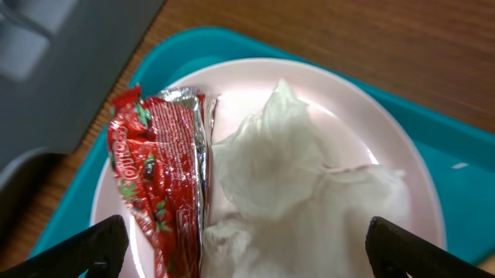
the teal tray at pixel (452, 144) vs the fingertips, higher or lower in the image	higher
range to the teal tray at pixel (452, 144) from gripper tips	128 mm
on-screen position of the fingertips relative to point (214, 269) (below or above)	above
